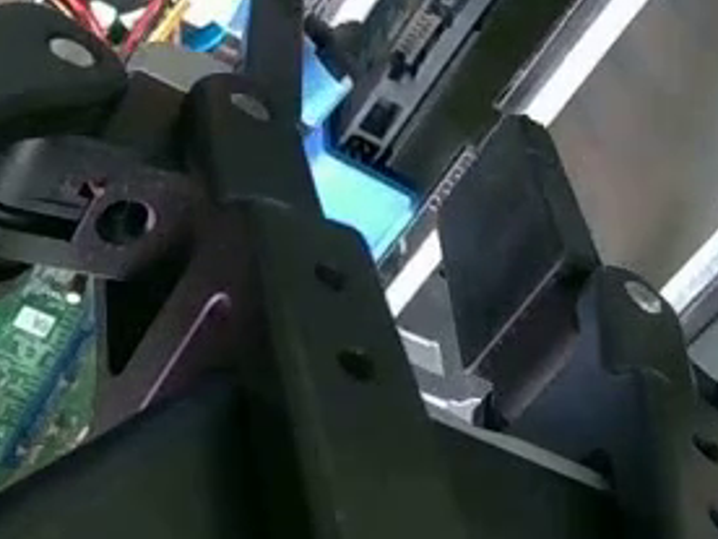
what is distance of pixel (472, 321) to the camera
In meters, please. Depth: 0.139 m.
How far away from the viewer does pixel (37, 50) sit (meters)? Roughly 0.102 m.
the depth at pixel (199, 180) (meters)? Close to 0.106 m.
